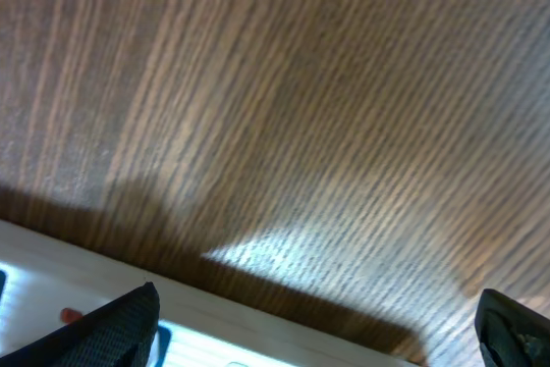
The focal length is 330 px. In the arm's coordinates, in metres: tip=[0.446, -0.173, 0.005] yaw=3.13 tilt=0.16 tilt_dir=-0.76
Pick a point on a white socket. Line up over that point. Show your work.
White socket: at (56, 270)
Spot straight below the gripper: (322, 276)
Offset right in the image ~ -0.083 m
Offset up in the image ~ 0.004 m
Image right, in the arm's axes = (cos(yaw), sin(yaw)) = (cos(3.13), sin(3.13)) = (-1.000, 0.012)
Image up, in the arm's axes = (-sin(yaw), cos(yaw)) = (-0.012, -1.000)
Move = offset right * image right + offset up * image up = -0.083 * (-1.000, 0.012) + 0.004 * (-0.012, -1.000) = (0.083, -0.005) m
Target = tip + move = (0.446, -0.173) + (0.083, -0.005) = (0.529, -0.178) m
Distance to move = sqrt(0.083**2 + (-0.005)**2) = 0.083 m
Lined up to begin with (within 0.02 m)? 0.083 >= 0.02, so no
